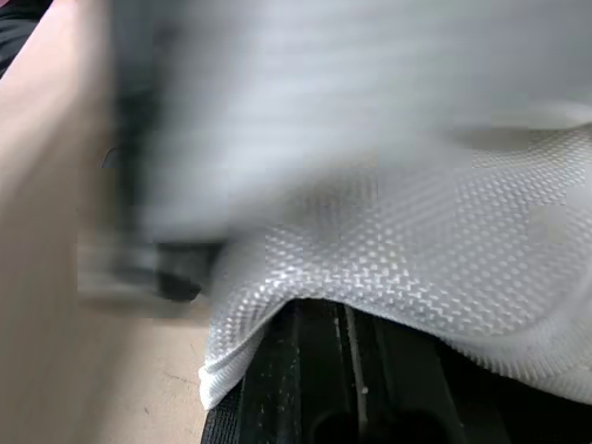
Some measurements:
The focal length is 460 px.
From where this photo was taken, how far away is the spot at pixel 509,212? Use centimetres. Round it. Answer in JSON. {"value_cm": 7}
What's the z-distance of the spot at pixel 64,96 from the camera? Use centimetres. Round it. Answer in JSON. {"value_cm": 23}
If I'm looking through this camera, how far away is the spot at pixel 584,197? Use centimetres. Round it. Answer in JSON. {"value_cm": 7}
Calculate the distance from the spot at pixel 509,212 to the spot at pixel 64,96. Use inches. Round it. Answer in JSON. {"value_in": 9}
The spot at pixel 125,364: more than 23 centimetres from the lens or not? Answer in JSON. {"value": false}
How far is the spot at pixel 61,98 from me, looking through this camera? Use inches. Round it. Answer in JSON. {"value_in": 9}
